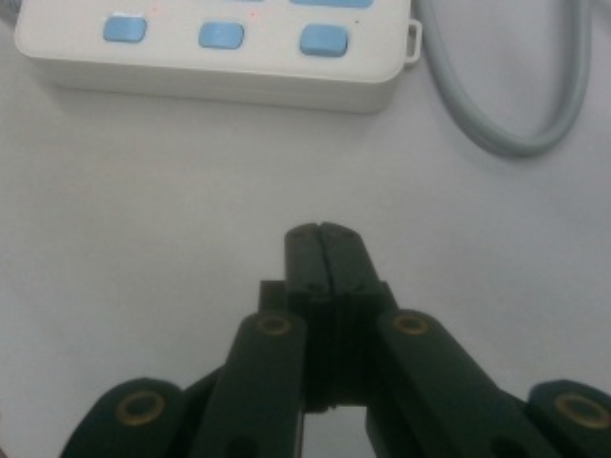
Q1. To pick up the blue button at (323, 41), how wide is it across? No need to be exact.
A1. 13 mm.

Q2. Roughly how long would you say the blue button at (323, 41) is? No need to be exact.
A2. 18 mm.

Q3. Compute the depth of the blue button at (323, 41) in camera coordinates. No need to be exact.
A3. 162 mm.

